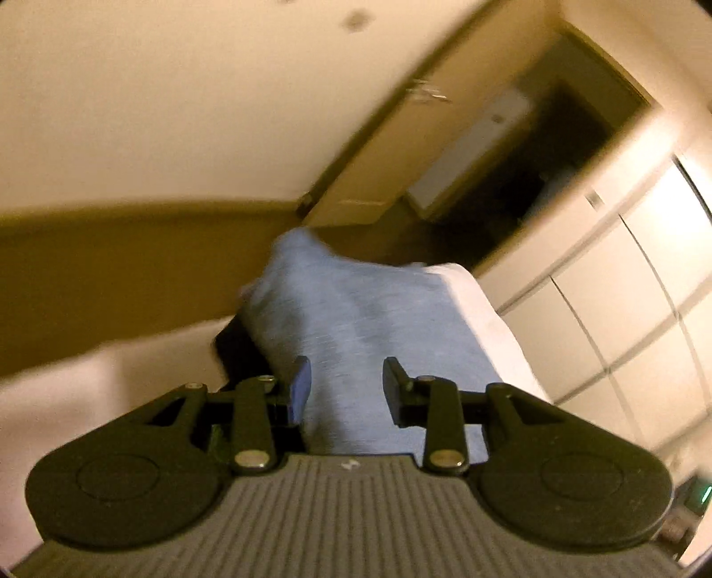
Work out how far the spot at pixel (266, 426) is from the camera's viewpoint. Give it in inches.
2.9 in
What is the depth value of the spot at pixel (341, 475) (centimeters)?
5.7 cm
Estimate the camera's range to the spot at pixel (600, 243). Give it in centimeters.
149.5 cm
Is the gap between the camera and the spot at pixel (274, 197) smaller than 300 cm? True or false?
true
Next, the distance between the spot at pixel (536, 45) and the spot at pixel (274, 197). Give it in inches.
64.4 in
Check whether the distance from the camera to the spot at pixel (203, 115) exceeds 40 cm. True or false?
true
